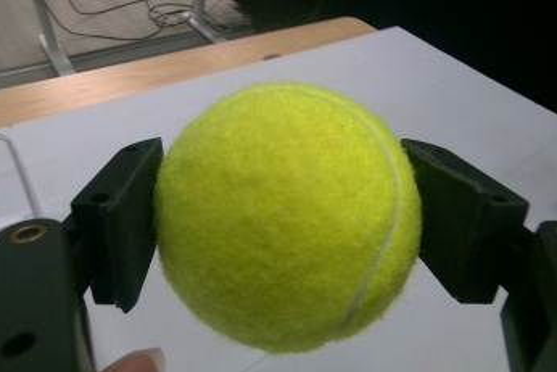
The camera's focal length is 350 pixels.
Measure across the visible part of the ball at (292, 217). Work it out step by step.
True span ≈ 6.9 cm
Endpoints: (156, 217), (420, 217)
Span in pixels = 420 − 156 = 264 px
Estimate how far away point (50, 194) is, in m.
0.28
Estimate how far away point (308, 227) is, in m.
0.08
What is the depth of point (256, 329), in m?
0.09
